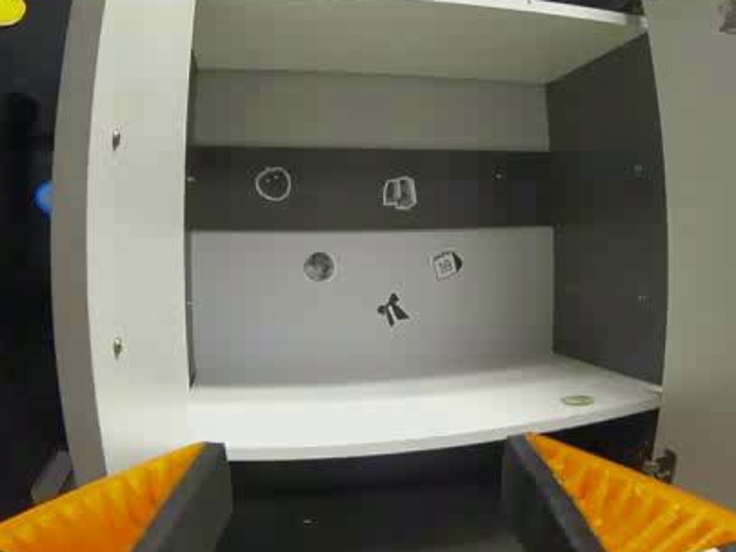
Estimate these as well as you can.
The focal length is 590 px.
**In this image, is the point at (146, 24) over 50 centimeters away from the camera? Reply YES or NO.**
NO

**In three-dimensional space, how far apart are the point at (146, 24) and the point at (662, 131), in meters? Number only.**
0.504

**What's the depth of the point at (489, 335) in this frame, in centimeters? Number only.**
78.9

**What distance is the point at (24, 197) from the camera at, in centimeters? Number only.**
80.1

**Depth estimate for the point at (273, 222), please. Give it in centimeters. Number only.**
72.1

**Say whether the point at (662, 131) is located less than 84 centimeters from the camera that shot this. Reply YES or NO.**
YES

